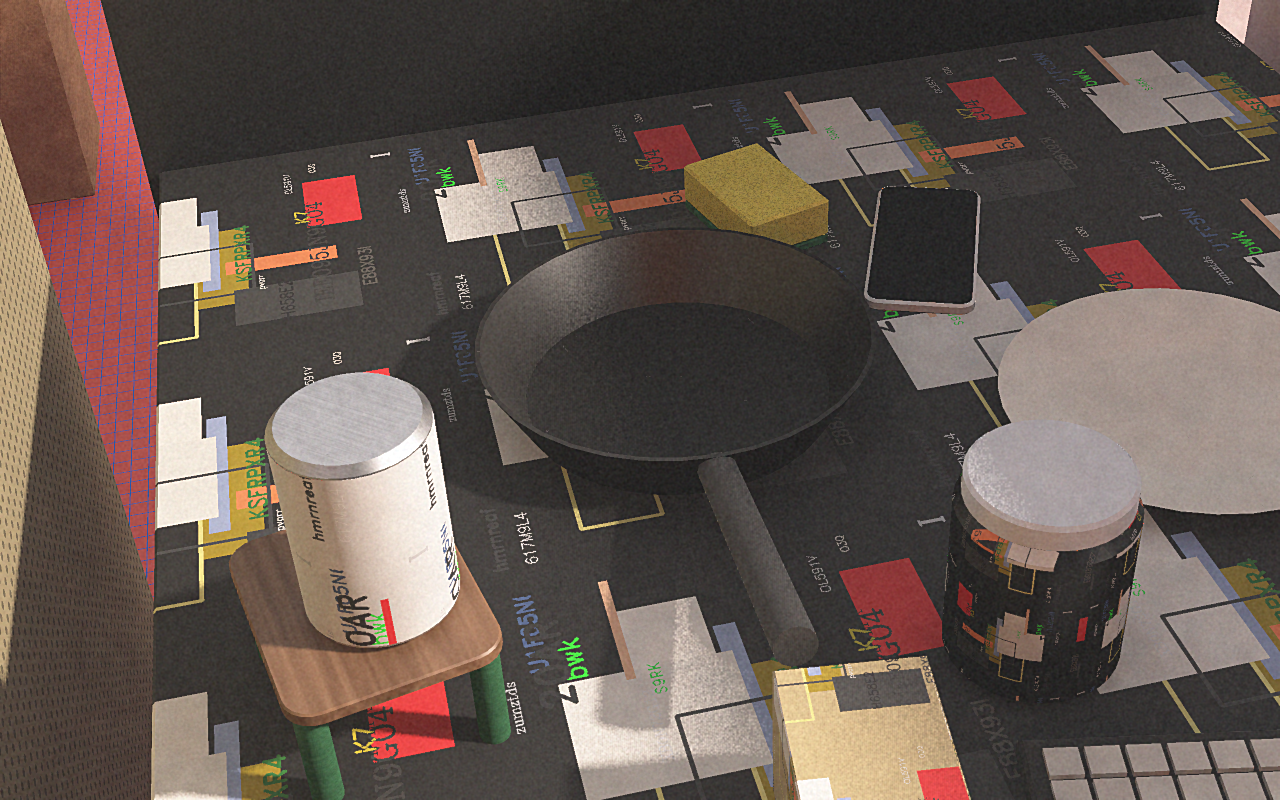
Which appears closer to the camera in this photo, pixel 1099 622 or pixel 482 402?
pixel 1099 622

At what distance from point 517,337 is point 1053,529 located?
1.338ft

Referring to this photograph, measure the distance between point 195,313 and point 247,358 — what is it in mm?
71

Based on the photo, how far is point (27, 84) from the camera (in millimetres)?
2793

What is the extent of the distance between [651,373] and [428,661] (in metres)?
0.322

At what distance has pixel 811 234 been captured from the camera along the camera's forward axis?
1142mm

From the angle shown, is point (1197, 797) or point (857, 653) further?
point (857, 653)

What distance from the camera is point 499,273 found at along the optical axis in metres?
1.144

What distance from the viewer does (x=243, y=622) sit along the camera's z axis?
887mm

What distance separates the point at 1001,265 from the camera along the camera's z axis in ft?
3.674

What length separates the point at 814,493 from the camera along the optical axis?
94.6 centimetres

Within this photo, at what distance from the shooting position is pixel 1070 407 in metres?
0.987

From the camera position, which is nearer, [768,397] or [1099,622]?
[1099,622]

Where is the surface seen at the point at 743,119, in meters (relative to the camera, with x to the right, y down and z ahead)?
(0.081, -0.219, 1.301)

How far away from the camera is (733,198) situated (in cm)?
114.0

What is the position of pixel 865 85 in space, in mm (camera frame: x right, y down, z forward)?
(180, -251, 1335)

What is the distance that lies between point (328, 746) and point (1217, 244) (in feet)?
2.280
